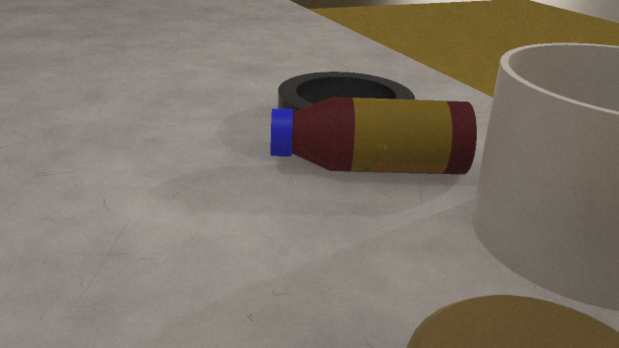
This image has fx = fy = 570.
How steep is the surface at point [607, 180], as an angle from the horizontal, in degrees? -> 89
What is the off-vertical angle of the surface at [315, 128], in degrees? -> 31
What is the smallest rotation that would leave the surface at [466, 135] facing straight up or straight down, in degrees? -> 64
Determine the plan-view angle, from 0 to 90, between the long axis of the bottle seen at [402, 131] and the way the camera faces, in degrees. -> 87
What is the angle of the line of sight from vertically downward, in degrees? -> 63
